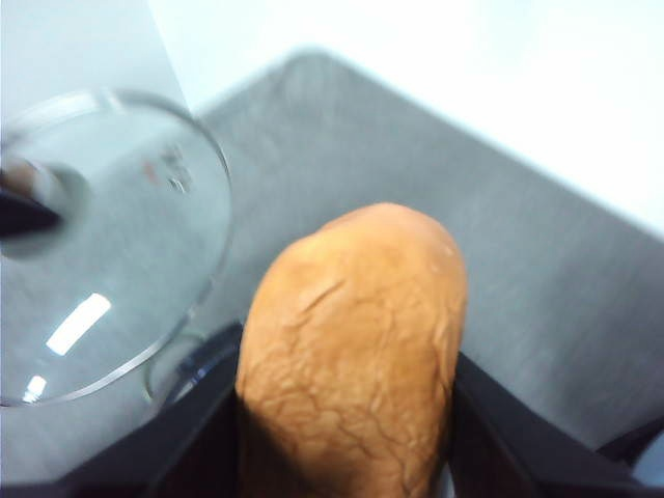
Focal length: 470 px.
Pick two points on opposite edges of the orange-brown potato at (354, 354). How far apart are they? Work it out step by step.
Physical size ≈ 4.2 cm
Edges: (243, 339), (453, 369)
Apparent size = sqrt((453 - 243)^2 + (369 - 339)^2) = 212 px
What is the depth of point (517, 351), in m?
0.525
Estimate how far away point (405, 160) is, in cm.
70.5
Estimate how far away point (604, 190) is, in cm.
62.1
